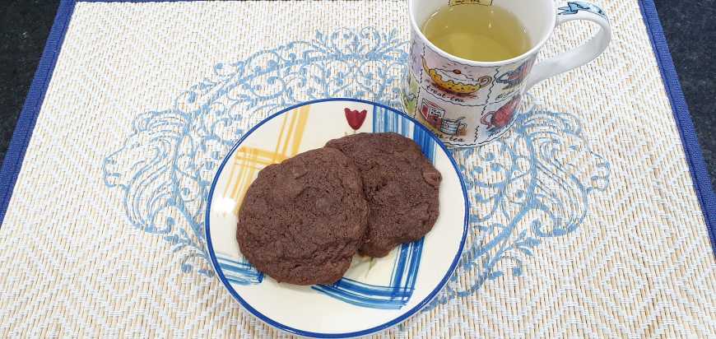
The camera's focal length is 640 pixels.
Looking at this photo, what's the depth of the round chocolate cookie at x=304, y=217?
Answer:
0.370 m
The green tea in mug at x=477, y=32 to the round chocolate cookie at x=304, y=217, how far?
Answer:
0.168 m
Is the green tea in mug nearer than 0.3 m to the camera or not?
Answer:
nope
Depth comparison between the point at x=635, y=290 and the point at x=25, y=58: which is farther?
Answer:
the point at x=25, y=58
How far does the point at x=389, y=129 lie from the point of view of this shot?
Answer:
0.421 m
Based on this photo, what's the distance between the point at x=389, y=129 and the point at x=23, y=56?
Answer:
0.327 m
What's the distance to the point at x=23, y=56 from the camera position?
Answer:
0.534 m
